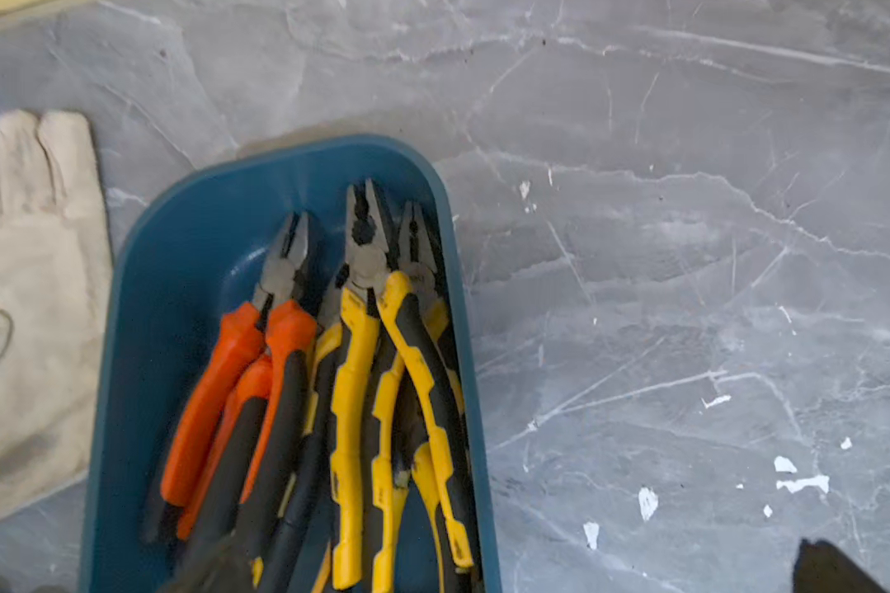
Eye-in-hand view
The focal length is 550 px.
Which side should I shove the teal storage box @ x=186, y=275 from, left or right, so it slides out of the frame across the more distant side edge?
left
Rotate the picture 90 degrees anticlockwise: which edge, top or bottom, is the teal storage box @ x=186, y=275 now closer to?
bottom
